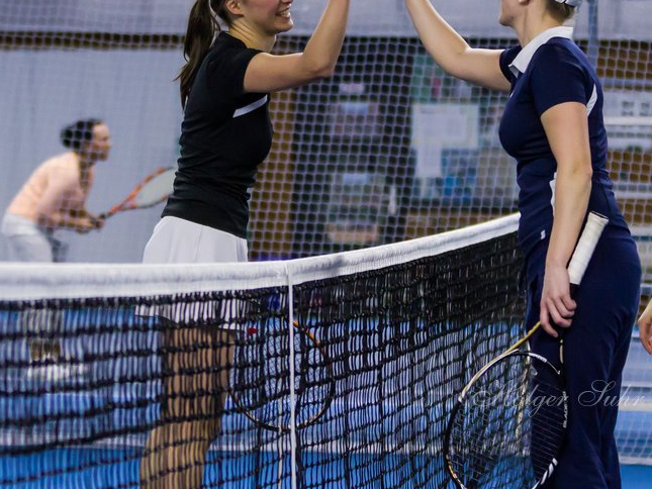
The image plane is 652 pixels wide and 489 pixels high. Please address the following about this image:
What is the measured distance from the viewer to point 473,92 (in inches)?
875

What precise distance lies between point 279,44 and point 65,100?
188 centimetres

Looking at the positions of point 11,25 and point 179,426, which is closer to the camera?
point 179,426

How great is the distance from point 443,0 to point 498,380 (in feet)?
38.5

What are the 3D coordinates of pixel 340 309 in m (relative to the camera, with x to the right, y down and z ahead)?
(0.03, 0.15, 6.22)

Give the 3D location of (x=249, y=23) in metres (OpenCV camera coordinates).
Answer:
(-0.19, -0.53, 6.69)

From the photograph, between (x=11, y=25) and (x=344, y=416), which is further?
(x=11, y=25)

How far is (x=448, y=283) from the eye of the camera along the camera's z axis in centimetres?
770

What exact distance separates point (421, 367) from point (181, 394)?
229 centimetres

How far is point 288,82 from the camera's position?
6.13 meters

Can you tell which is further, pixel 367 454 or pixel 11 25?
pixel 11 25

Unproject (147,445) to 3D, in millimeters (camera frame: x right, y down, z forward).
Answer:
(-364, 409, 5651)

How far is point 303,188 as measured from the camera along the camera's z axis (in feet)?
71.0

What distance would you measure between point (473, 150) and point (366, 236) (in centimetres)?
111

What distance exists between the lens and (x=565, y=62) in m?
5.86

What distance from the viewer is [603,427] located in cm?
618

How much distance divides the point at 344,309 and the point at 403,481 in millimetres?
1140

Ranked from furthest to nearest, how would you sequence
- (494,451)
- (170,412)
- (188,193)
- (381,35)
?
(381,35), (494,451), (188,193), (170,412)

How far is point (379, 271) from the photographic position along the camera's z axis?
659 centimetres

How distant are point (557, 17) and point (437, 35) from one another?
72cm

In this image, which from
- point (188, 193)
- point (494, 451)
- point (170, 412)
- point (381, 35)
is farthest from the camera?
point (381, 35)

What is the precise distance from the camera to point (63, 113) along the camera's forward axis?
22002 mm

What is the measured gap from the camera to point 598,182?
605 cm
